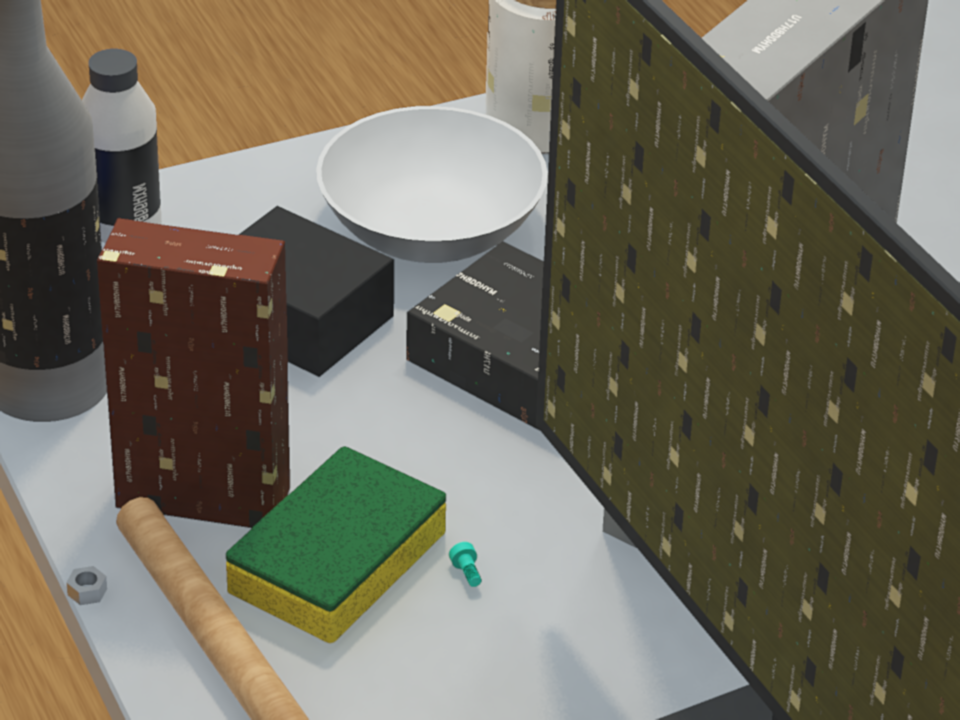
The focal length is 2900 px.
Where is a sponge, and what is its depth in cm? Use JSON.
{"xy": [336, 544], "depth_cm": 160.0}
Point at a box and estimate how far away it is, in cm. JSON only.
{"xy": [196, 370], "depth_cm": 158.7}
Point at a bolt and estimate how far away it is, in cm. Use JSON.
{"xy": [466, 561], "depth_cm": 162.1}
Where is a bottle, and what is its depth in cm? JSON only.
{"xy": [123, 141], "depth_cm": 180.9}
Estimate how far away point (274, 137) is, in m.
3.03
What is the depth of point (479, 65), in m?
3.15
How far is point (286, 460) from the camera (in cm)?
165.7
